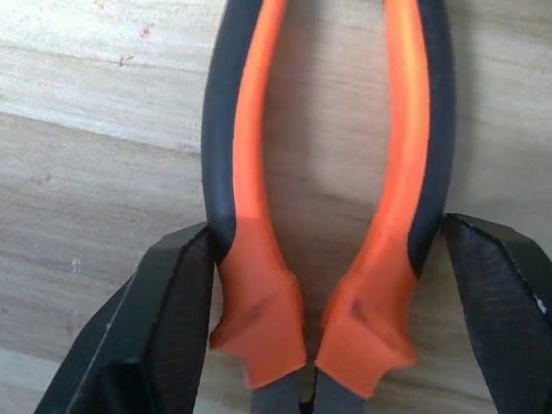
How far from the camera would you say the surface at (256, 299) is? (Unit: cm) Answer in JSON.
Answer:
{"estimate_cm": 9.0}
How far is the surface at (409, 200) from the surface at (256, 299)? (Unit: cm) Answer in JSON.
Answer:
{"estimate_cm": 3.7}
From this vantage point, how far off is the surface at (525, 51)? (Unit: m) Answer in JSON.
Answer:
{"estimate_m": 0.105}
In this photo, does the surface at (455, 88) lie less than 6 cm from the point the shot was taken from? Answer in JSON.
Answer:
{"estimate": false}
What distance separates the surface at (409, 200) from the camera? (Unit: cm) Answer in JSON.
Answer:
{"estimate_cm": 9.0}
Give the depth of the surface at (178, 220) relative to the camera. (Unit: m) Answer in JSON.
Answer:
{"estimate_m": 0.111}
